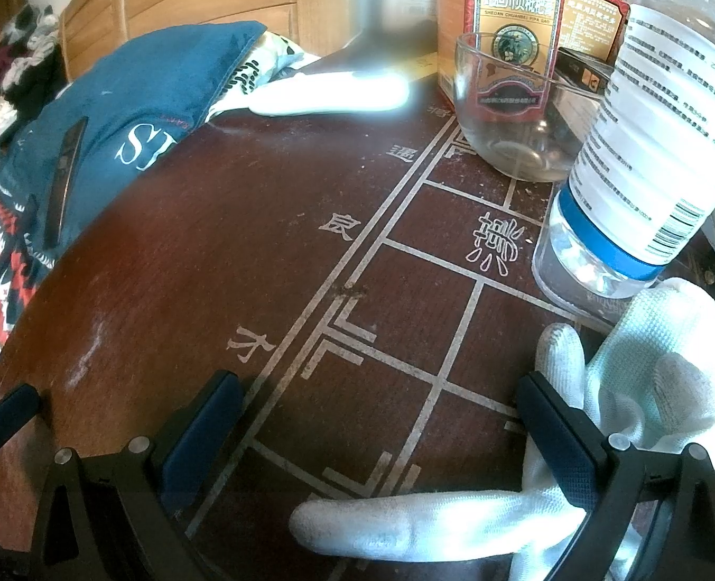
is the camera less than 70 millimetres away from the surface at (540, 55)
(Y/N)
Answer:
N
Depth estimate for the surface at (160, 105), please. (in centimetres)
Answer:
21.5
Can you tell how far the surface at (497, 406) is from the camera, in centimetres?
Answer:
9.9
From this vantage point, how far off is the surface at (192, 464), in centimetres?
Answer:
6.9
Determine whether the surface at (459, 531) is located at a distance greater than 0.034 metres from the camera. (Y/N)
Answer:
Y
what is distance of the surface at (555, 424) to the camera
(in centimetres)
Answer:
7.1
